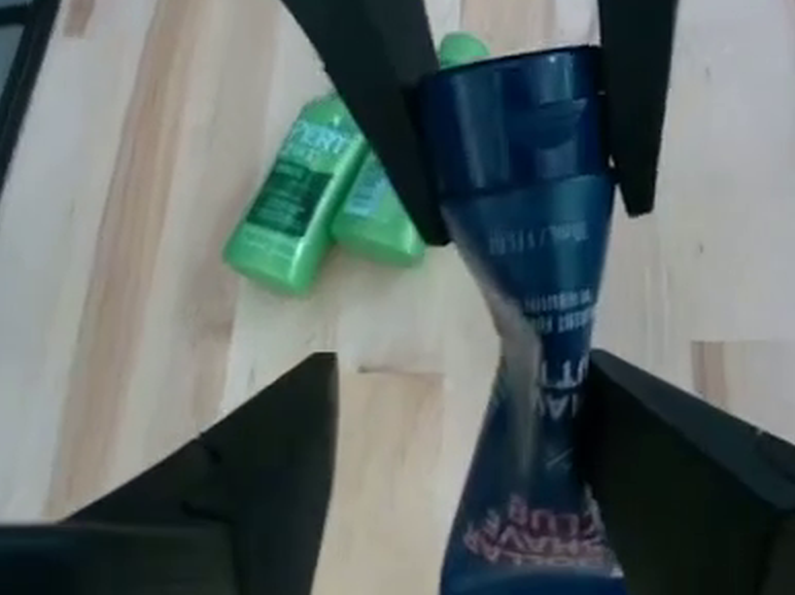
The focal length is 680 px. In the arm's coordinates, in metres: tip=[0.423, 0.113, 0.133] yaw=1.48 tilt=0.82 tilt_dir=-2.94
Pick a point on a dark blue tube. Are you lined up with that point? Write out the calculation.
Dark blue tube: at (528, 217)
Spot straight below the gripper: (474, 394)
Offset right in the image ~ 0.013 m
Offset up in the image ~ 0.018 m
Image right, in the arm's axes = (cos(yaw), sin(yaw)) = (cos(1.48), sin(1.48)) = (0.091, 0.996)
Image up, in the arm's axes = (-sin(yaw), cos(yaw)) = (-0.996, 0.091)
Move = offset right * image right + offset up * image up = 0.013 * (0.091, 0.996) + 0.018 * (-0.996, 0.091) = (-0.017, 0.015) m
New position = tip + move = (0.423, 0.113) + (-0.017, 0.015) = (0.406, 0.128) m
Distance to move = sqrt((-0.017)**2 + 0.015**2) = 0.023 m
Lined up (within 0.02 m)? 0.023 >= 0.02, so no
